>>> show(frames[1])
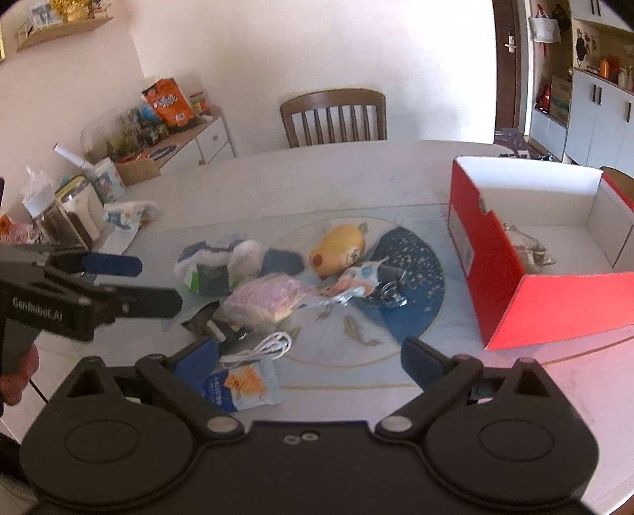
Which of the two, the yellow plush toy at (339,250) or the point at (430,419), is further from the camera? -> The yellow plush toy at (339,250)
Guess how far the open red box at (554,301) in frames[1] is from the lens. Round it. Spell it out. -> Seven inches
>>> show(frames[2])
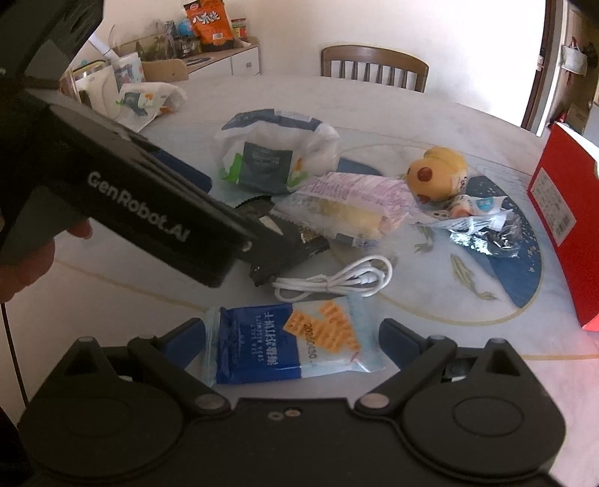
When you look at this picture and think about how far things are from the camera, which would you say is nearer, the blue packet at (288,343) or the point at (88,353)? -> The point at (88,353)
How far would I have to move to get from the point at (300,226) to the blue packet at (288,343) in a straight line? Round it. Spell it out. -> Three inches
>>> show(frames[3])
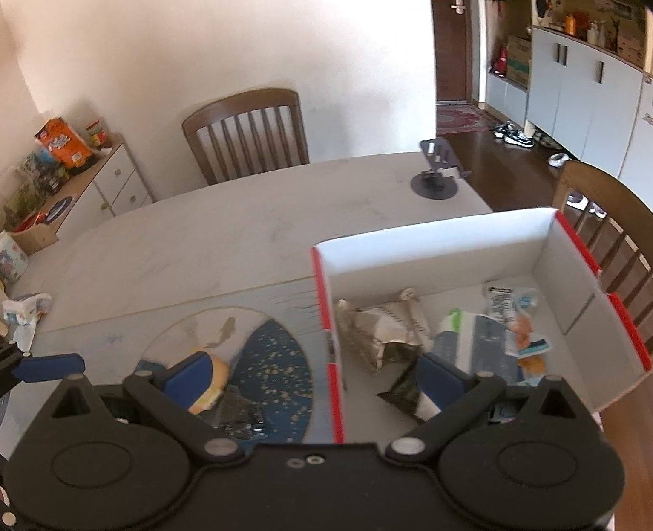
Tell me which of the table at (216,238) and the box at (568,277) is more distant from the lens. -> The table
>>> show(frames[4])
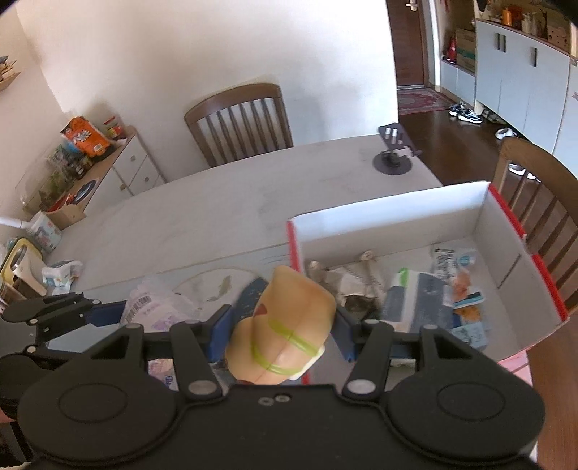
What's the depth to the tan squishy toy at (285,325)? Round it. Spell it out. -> Five inches
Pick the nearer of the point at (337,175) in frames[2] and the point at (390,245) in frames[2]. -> The point at (337,175) in frames[2]
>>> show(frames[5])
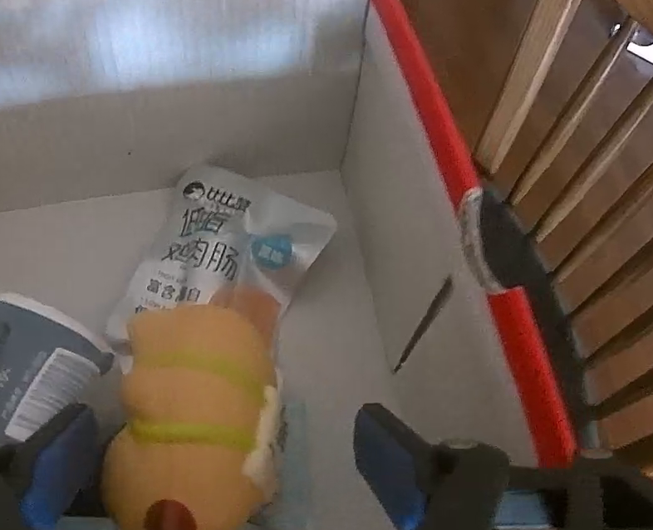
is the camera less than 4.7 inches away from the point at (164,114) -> No
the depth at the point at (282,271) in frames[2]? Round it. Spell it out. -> Seven inches
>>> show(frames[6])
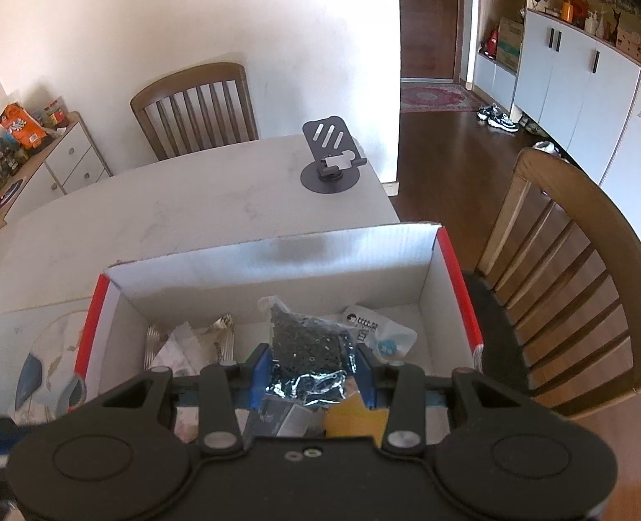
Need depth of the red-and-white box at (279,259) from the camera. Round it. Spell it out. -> Nine inches
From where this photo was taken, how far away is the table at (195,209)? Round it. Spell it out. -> Sixteen inches
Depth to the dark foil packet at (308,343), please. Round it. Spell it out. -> Five inches
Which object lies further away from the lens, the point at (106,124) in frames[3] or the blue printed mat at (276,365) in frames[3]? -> The point at (106,124) in frames[3]
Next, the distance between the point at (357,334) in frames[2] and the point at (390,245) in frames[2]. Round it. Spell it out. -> Three inches
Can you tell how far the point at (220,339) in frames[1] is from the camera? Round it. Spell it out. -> Eleven inches
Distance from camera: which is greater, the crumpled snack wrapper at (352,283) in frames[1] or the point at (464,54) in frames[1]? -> The point at (464,54) in frames[1]
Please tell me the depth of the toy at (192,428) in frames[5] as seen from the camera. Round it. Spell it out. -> Six inches
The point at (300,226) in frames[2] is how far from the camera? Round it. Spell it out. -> Seven inches
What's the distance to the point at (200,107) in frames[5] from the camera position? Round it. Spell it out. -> Nine inches
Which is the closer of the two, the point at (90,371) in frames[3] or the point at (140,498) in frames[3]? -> The point at (140,498) in frames[3]
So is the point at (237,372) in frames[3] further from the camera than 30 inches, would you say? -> No
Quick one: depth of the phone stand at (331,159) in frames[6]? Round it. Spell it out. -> Fifteen inches
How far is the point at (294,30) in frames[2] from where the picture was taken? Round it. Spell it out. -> Thirty-six inches
